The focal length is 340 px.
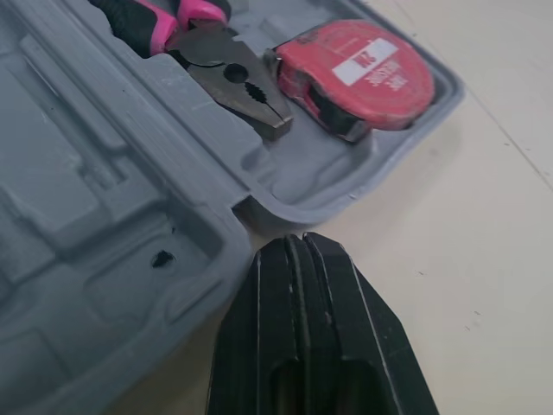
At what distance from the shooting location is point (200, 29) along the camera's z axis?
13.3cm

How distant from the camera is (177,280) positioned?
3.46 inches

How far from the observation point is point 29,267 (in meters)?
0.085

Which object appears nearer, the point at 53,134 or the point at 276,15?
the point at 53,134

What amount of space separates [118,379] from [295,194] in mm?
72

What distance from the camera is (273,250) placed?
86 mm

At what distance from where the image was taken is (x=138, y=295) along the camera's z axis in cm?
8.7

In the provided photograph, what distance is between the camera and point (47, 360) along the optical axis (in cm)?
7.4

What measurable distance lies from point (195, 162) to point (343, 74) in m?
0.067

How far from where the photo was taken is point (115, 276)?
91 millimetres

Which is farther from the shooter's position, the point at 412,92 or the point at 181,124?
the point at 412,92

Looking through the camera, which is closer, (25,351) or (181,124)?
(25,351)

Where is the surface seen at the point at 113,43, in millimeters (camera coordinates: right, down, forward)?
(-56, -56, 116)

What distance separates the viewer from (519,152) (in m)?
0.170

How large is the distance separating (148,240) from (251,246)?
2.9cm

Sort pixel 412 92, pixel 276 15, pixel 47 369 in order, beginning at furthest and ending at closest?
pixel 276 15 → pixel 412 92 → pixel 47 369

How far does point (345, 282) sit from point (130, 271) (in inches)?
2.28

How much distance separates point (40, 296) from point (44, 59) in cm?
7.6

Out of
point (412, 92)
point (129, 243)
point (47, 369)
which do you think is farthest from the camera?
point (412, 92)

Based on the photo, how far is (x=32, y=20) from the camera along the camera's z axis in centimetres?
11.4

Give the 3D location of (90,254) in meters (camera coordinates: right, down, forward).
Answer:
(-0.050, 0.013, 0.092)

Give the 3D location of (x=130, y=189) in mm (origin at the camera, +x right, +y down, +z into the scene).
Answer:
(-41, -5, 95)
